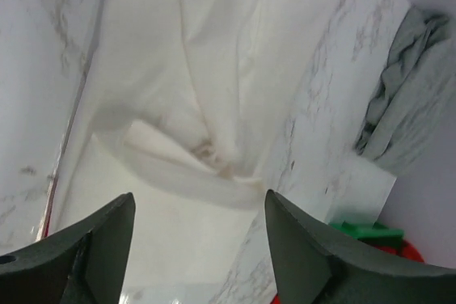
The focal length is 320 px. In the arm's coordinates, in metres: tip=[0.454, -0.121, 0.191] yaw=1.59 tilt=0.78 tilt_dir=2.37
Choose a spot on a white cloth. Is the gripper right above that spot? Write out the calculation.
White cloth: at (207, 45)
Where the gripper would land: (87, 124)
Gap right in the image: about 0.130 m
Gap up in the image: about 0.065 m
Image right, in the arm's axes = (cos(yaw), sin(yaw)) = (cos(1.59), sin(1.59)) = (-0.019, 1.000)
Image up, in the arm's axes = (-sin(yaw), cos(yaw)) = (-1.000, -0.019)
Move = gap right * image right + gap up * image up = 0.130 * (-0.019, 1.000) + 0.065 * (-1.000, -0.019) = (-0.067, 0.129) m
Target = tip + move = (0.454, -0.121) + (-0.067, 0.129) = (0.387, 0.008) m
Distance to move = sqrt((-0.067)^2 + 0.129^2) = 0.145 m
Lined up (within 0.02 m)? 0.145 >= 0.02, so no
